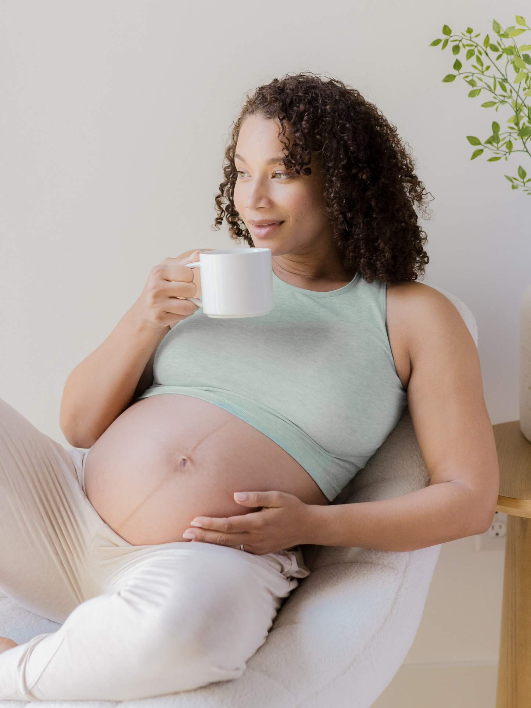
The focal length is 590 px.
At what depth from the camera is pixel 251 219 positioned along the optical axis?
3.37 feet

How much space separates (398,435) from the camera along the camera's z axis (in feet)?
3.68

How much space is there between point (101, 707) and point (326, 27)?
139 cm

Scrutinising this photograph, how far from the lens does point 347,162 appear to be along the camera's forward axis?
1.04 m

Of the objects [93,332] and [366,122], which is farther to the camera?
[93,332]

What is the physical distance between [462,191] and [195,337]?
2.48 ft

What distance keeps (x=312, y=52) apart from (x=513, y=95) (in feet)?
1.53

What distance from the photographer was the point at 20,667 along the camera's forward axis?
732 millimetres

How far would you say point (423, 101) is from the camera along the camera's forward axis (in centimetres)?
136

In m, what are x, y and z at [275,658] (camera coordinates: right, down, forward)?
(0.01, 0.39, 0.75)

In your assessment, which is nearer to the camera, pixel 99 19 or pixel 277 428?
pixel 277 428

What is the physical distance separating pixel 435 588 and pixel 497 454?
0.63m

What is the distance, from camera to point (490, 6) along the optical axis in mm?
1312

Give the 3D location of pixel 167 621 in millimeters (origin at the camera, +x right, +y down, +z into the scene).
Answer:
(-110, 301, 662)

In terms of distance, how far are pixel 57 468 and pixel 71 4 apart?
3.64ft

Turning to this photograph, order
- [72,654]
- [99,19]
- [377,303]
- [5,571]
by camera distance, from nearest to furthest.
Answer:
[72,654]
[5,571]
[377,303]
[99,19]

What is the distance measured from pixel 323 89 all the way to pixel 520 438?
0.81m

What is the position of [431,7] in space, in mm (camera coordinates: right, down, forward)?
(375, -781, 1323)

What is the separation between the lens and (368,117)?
1086 mm

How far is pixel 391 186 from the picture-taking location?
1.09 meters

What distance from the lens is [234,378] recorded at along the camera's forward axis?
1040mm

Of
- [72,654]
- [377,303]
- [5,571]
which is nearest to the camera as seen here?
[72,654]

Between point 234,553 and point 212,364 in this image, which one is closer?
point 234,553
